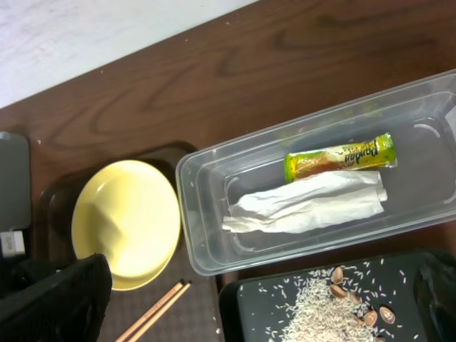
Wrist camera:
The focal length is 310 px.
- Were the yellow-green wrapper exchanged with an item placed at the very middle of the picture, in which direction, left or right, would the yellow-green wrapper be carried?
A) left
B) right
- A)
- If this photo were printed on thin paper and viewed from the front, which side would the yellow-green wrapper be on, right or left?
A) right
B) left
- A)
